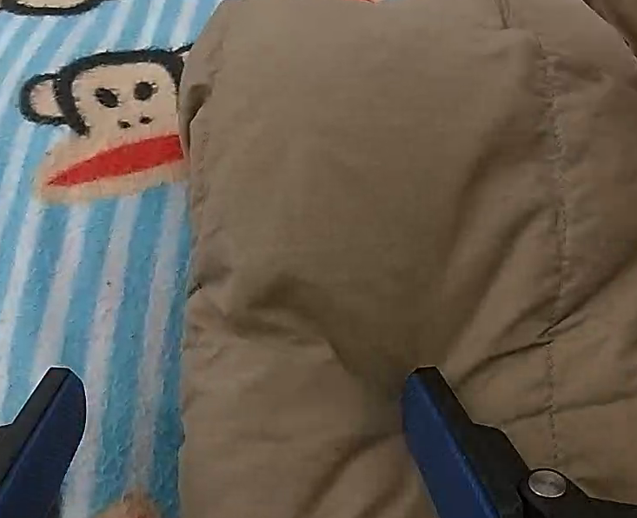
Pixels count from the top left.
**Do you have the puffy quilted jacket in sight? Write 1 for yes and 0 for no.**
1

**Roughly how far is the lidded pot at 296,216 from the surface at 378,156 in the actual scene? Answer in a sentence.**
I'd need a view that shows the lidded pot, and this one doesn't.

